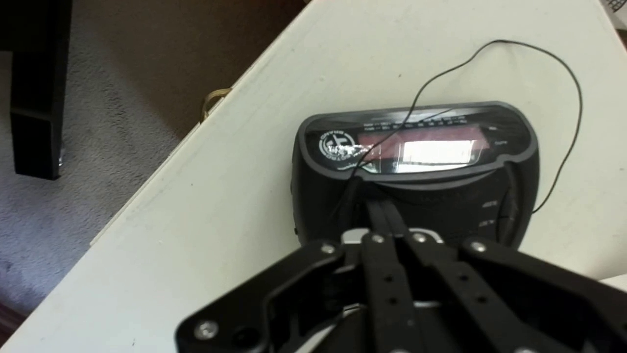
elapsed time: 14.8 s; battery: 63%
Question: Based on this photo, what's the distance between pixel (330, 70) and the clock at (455, 201)? A rough figure will do. Use a full sentence.
Answer: The actual distance between pixel (330, 70) and the clock at (455, 201) is close to 4 inches.

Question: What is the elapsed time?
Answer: 14.8 s

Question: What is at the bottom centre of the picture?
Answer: It is a black robot gripper with metal screws.

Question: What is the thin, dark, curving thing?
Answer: It looks like a thin wire or cord.

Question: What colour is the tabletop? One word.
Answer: White

